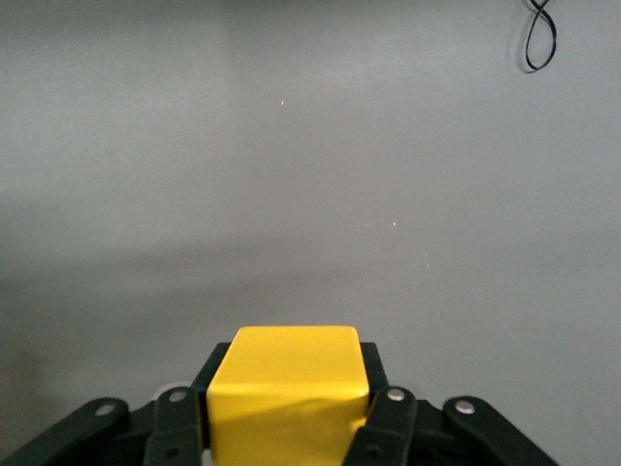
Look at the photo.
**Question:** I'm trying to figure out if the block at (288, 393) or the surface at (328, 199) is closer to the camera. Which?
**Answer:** The block at (288, 393).

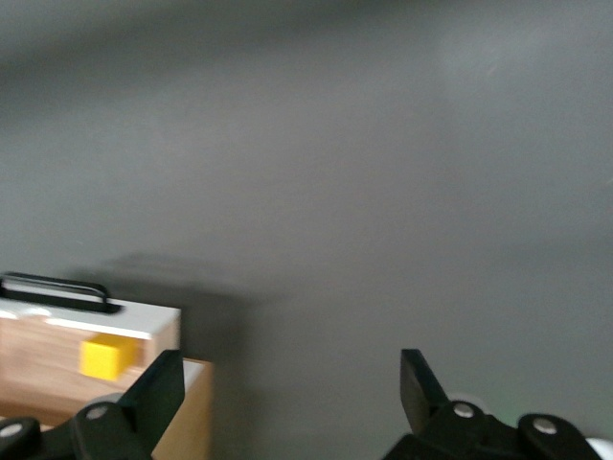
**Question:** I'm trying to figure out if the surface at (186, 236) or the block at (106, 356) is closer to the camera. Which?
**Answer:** The block at (106, 356).

